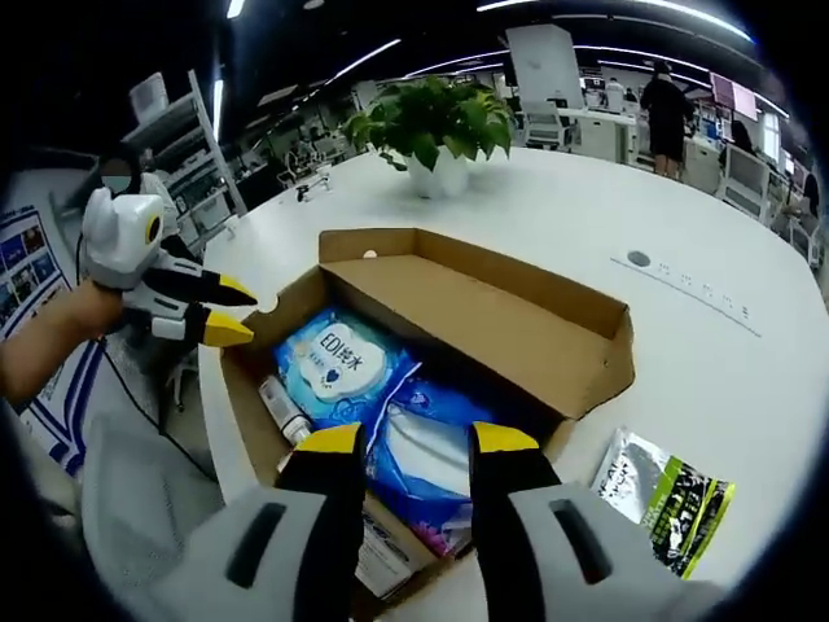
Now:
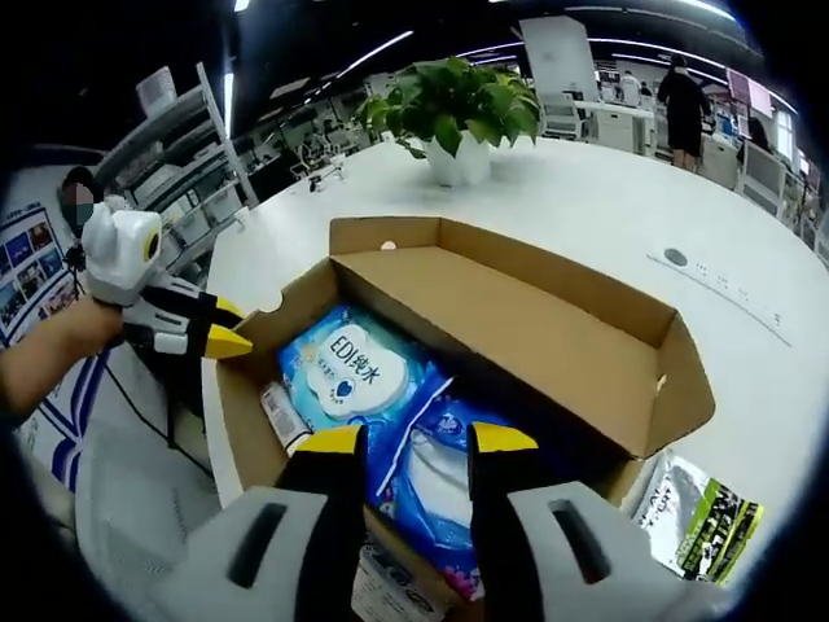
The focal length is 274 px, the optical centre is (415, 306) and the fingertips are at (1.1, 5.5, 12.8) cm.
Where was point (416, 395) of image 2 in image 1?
[392, 377]
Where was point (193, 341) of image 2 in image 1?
[191, 327]
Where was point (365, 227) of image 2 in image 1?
[350, 238]
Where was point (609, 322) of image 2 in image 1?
[566, 317]
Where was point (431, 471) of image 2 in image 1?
[406, 438]
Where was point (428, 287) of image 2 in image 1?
[403, 289]
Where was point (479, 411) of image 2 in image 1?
[443, 388]
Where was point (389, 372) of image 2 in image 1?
[370, 360]
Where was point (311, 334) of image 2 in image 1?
[303, 333]
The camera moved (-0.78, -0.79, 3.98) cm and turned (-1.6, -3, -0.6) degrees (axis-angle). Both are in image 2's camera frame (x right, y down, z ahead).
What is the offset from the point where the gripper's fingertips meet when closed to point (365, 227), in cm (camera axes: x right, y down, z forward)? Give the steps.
Same point in image 1: (350, 238)
Lens distortion: small
With the camera's turn undone = (350, 238) rotated by (1.6, 3, 0.6) degrees = (365, 230)
Parallax in y = 230 - 227 = 3 px, too small to triangulate
Estimated depth: about 28.5 cm
Right of the camera: about -5.4 cm
Down from the camera: about -8.6 cm
From the fingertips = (right, down, depth) - fingertips = (-5.4, -8.6, 28.5) - (1.1, 5.5, 12.8) = (-6.5, -14.1, 15.7) cm
Between the fingers? no
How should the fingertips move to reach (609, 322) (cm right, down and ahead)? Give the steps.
Same point in image 1: (566, 317)
Lens distortion: too large to triangulate
Estimated depth: about 20.1 cm
Right of the camera: about 17.5 cm
Down from the camera: about 1.4 cm
From the fingertips = (right, down, depth) - fingertips = (17.5, 1.4, 20.1) - (1.1, 5.5, 12.8) = (16.4, -4.1, 7.3) cm
Between the fingers? no
